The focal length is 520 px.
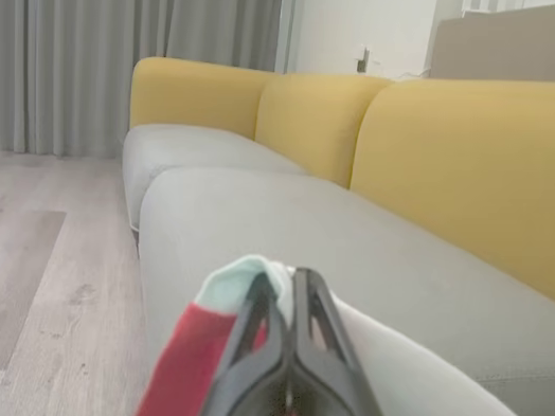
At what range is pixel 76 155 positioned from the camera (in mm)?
3366

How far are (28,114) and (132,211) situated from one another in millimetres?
1994

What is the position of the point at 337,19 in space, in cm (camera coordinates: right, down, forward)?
(29.2, -91.6, 258.7)

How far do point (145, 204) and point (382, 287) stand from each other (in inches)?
31.70

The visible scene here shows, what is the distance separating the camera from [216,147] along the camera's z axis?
6.045 ft

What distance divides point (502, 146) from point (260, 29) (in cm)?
281.2

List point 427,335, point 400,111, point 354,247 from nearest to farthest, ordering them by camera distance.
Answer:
1. point 427,335
2. point 354,247
3. point 400,111

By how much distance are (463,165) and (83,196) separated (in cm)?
181.2

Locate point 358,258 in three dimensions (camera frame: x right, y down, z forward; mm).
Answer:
(118, 75, 755)

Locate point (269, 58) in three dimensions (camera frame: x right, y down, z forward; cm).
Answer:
(-5.2, -100.4, 358.1)

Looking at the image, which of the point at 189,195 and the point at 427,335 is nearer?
the point at 427,335

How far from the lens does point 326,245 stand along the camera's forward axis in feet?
2.634

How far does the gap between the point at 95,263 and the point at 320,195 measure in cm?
78.4

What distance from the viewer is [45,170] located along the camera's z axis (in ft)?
9.285

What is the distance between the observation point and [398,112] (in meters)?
1.375

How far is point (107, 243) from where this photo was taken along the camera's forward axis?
1792mm

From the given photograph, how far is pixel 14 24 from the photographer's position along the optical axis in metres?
3.107

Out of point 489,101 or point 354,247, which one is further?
point 489,101

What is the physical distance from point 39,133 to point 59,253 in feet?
6.285

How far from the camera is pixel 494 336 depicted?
0.588 meters

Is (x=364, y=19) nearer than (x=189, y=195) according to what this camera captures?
No

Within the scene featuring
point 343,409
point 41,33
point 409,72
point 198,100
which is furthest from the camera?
point 41,33

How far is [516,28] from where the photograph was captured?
1404 millimetres
